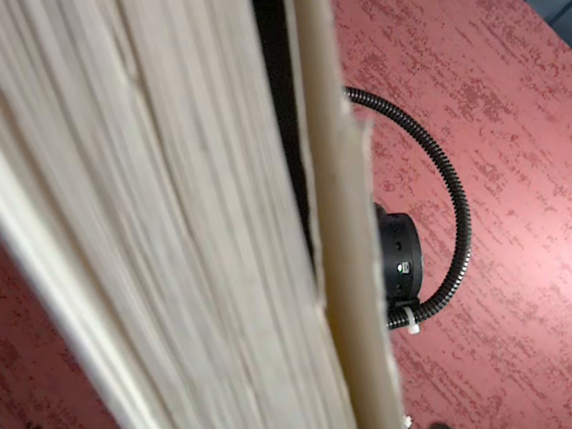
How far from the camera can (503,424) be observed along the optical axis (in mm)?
783

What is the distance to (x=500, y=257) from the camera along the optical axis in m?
0.77

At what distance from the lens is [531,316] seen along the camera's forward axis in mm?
776

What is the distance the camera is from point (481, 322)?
77.7 centimetres

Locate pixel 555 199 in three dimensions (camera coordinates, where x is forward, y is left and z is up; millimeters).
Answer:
(767, -366, 25)

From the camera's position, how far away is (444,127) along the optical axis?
765mm

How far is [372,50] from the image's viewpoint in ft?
2.50

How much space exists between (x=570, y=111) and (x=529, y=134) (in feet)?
0.20

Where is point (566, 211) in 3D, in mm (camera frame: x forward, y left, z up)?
(767, -380, 10)

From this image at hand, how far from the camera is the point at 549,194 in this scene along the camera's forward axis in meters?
0.77

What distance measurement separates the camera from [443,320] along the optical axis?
0.78m

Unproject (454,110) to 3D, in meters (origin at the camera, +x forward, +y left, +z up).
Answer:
(0.764, -0.235, 0.142)

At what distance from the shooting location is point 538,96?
0.76 metres
